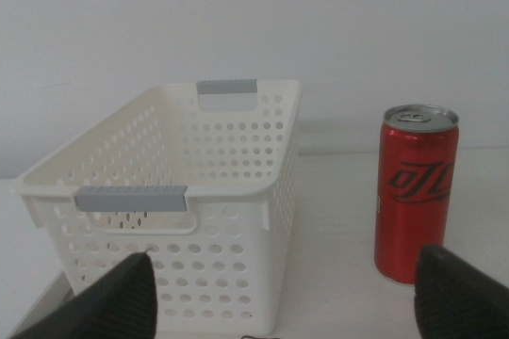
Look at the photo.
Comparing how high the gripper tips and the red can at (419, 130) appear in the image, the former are lower.
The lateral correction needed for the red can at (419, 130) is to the right.
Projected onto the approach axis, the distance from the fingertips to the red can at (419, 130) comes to 7in.
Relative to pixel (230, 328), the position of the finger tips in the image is higher.
